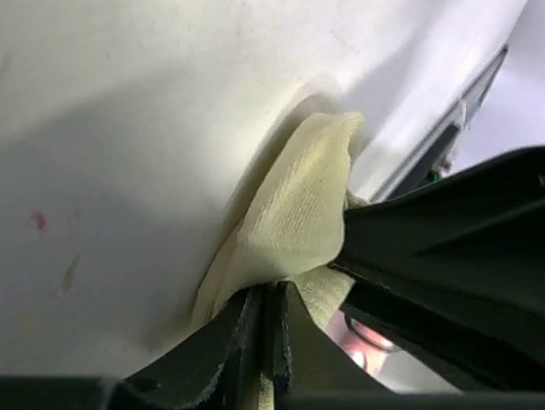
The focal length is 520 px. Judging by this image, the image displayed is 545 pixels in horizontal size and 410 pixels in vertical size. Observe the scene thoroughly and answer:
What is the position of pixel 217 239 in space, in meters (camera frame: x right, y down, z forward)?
(-0.013, 0.008, 0.125)

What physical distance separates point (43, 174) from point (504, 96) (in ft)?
2.062

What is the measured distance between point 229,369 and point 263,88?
55 mm

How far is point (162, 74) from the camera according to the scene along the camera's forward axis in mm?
74

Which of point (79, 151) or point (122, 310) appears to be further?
point (122, 310)

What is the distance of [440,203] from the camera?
15.8cm

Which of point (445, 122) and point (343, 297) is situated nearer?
point (343, 297)

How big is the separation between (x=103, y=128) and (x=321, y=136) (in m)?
0.070

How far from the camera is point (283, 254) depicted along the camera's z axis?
0.429ft

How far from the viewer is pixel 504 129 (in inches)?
24.43

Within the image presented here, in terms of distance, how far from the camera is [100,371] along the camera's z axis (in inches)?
4.17

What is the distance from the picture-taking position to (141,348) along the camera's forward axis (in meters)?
0.119

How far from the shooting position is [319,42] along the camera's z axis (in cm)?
11.7

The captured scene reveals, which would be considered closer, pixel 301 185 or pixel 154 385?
pixel 154 385

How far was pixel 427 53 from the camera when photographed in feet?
0.729

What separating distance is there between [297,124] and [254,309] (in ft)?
0.157

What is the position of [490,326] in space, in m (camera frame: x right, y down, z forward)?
(0.053, 0.029, 0.121)

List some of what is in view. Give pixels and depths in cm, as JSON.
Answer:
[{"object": "sock", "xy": [296, 201], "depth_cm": 13.0}]
